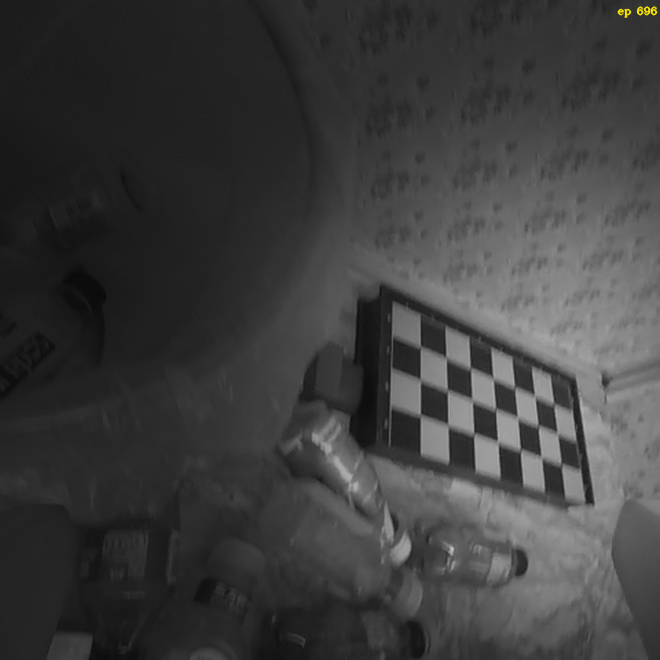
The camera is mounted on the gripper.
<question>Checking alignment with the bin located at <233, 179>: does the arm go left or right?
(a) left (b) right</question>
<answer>(a)</answer>
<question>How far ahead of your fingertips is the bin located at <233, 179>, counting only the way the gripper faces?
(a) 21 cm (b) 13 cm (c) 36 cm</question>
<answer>(a)</answer>
